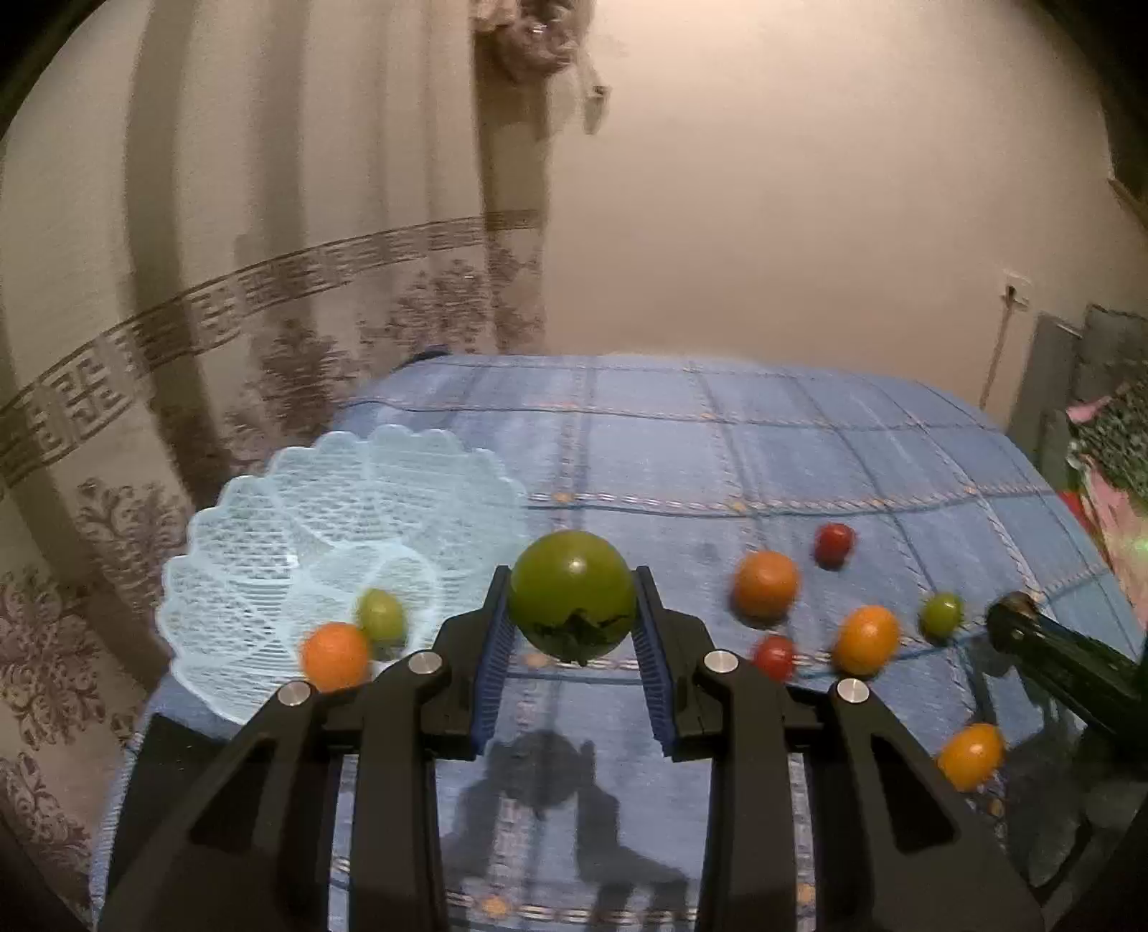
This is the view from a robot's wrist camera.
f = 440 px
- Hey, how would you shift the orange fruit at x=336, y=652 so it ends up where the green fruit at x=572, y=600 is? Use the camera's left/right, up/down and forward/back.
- right: 10.7 cm; up: 5.3 cm; back: 7.2 cm
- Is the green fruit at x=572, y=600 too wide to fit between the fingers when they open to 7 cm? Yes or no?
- no
